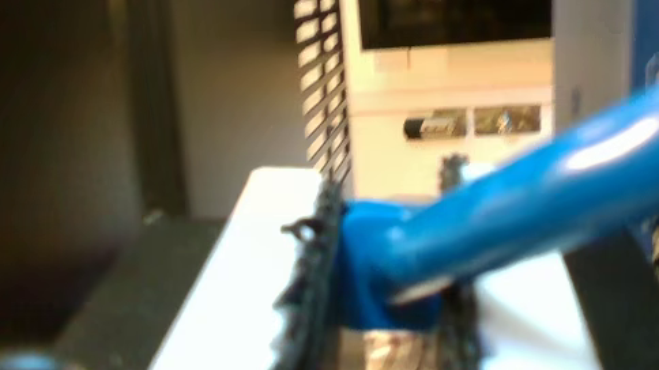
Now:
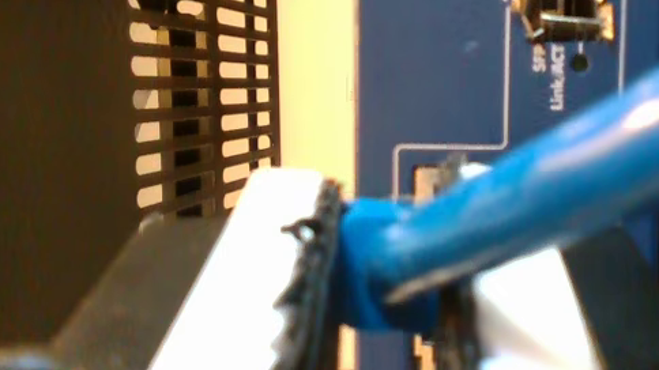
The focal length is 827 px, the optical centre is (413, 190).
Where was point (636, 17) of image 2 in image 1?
out of view
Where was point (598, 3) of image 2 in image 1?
out of view
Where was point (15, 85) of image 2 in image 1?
[262, 37]
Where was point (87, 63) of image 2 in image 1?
[280, 16]
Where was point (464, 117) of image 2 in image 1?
out of view
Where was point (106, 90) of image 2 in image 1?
[287, 34]
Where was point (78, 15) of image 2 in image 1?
out of view
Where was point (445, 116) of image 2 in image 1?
out of view
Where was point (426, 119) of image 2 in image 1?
out of view
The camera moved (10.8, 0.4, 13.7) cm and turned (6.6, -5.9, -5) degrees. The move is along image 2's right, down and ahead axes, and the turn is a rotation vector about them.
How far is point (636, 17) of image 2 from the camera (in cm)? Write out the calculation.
Match in image 1: out of view, so can't triangulate
Depth: about 11.8 cm
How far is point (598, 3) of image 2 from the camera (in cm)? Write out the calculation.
Match in image 1: out of view, so can't triangulate
Depth: about 11.8 cm
